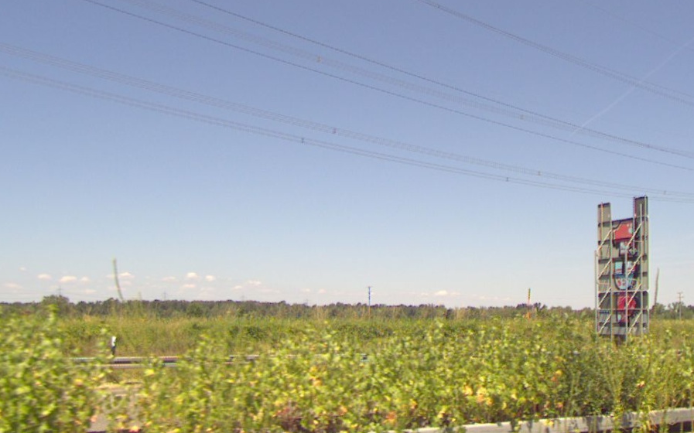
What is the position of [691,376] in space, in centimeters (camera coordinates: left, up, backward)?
(-276, -122, -591)

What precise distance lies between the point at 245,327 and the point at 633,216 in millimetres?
18547

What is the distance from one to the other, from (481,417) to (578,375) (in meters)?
0.81

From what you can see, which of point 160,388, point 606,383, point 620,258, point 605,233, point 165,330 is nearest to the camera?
point 160,388

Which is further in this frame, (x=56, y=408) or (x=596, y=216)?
(x=596, y=216)

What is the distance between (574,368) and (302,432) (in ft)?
6.82

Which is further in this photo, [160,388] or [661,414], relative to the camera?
[661,414]

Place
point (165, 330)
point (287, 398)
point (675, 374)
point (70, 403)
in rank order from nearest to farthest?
point (70, 403), point (287, 398), point (675, 374), point (165, 330)

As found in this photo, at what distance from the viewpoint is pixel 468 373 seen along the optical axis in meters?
4.85

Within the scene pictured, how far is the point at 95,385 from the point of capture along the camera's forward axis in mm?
3859

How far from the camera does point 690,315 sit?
4206 centimetres

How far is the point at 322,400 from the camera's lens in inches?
178

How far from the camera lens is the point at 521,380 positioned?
4.96 m

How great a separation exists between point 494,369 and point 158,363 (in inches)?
88.0

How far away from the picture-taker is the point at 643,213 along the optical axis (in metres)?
34.3

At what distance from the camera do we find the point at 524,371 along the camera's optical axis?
5.13 m

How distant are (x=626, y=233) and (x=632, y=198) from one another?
1532 millimetres

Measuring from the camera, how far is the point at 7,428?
137 inches

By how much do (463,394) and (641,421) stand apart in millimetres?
1274

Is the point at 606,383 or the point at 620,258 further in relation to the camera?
the point at 620,258

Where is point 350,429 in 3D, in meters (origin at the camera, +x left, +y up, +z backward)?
(-0.02, -1.21, -4.41)

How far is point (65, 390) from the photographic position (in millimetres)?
3806

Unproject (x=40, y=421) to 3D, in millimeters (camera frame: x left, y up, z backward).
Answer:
(1493, -959, -3683)
